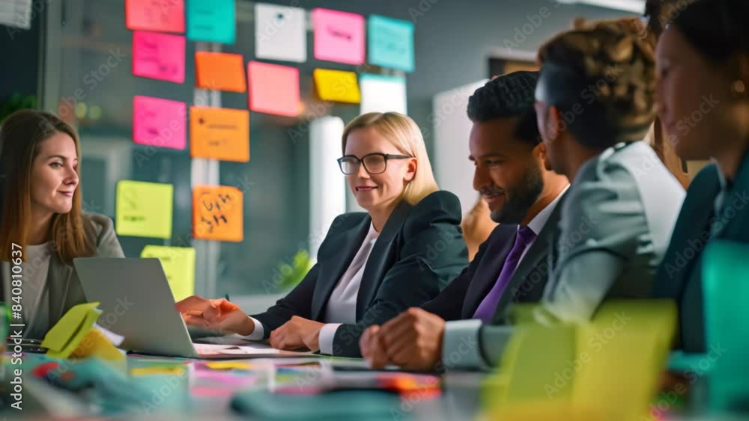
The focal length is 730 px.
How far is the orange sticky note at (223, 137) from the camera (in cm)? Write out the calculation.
Endpoints: (189, 134), (249, 134)
Real size: about 30.3 cm
Size in pixels = 249 - 189 = 60 px
Distance from the camera = focal length * real size / size in pixels = 730 * 30.3 / 60 = 368.6 cm
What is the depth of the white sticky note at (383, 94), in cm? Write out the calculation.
Endpoints: (360, 93), (406, 93)
Real size: about 26.1 cm
Size in pixels = 406 - 360 = 46 px
Distance from the camera = focal length * real size / size in pixels = 730 * 26.1 / 46 = 414.2 cm
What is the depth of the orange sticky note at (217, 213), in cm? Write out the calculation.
Endpoints: (217, 185), (217, 241)
Real size: about 28.2 cm
Size in pixels = 241 - 185 = 56 px
Distance from the camera = focal length * real size / size in pixels = 730 * 28.2 / 56 = 367.6 cm
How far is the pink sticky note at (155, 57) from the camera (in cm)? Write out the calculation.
Endpoints: (132, 57), (185, 57)
Real size: about 26.2 cm
Size in pixels = 185 - 132 = 53 px
Distance from the camera = focal length * real size / size in pixels = 730 * 26.2 / 53 = 360.9 cm
